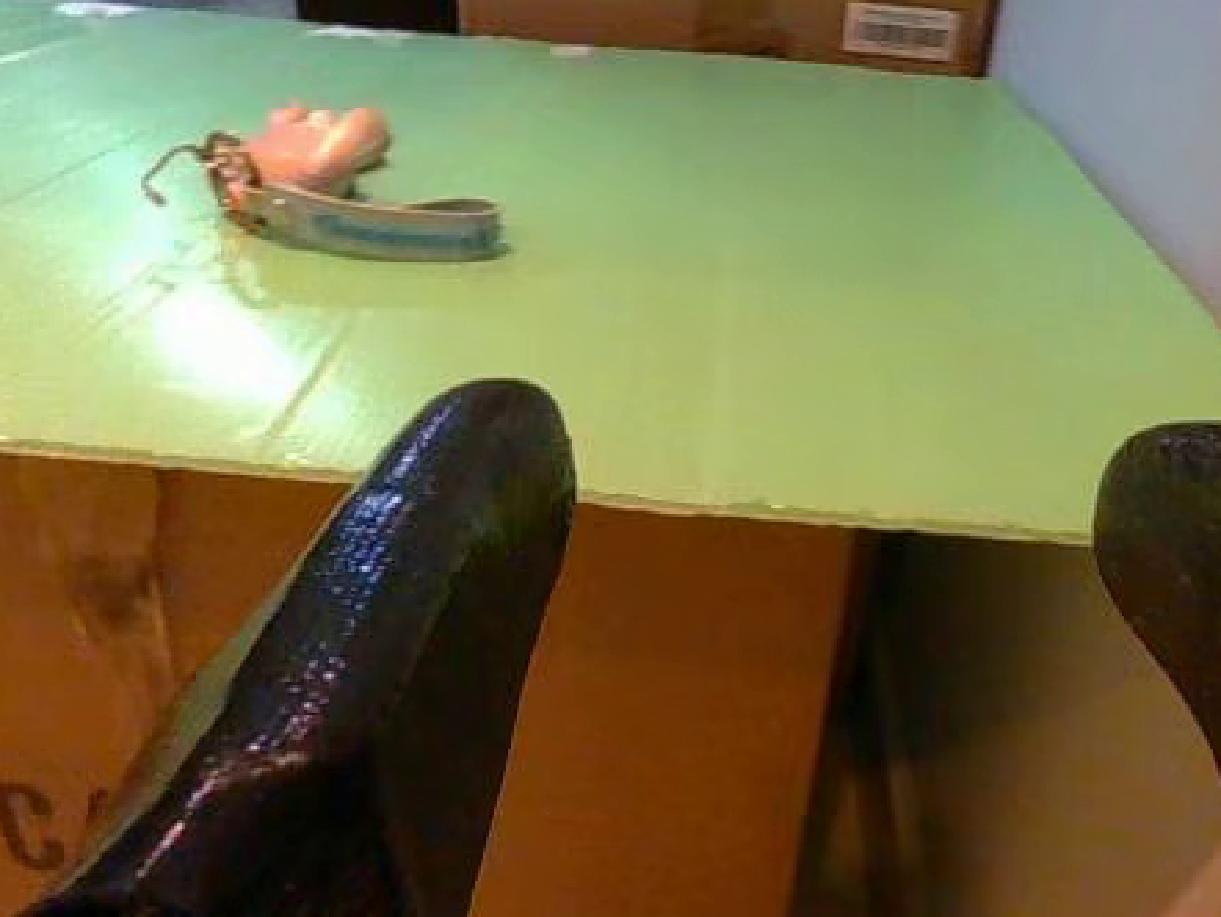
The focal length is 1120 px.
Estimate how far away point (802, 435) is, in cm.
27.4
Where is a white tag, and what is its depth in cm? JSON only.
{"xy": [877, 29], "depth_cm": 72.2}
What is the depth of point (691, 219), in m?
0.407
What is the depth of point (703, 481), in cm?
25.0
